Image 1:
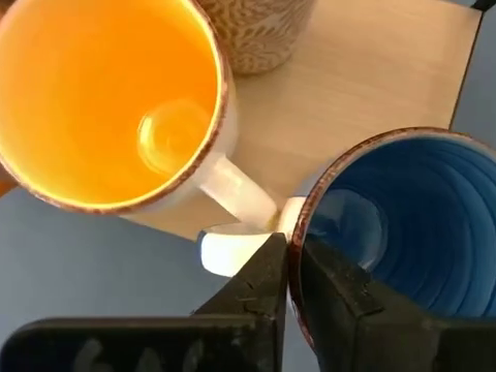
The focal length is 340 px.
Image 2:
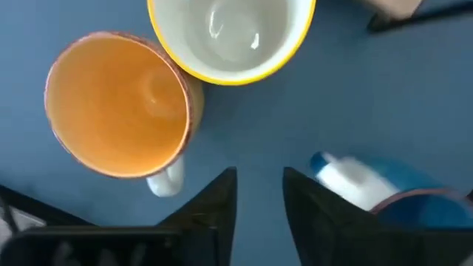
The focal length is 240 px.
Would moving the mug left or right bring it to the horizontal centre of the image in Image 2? right
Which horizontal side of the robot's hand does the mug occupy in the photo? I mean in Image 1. right
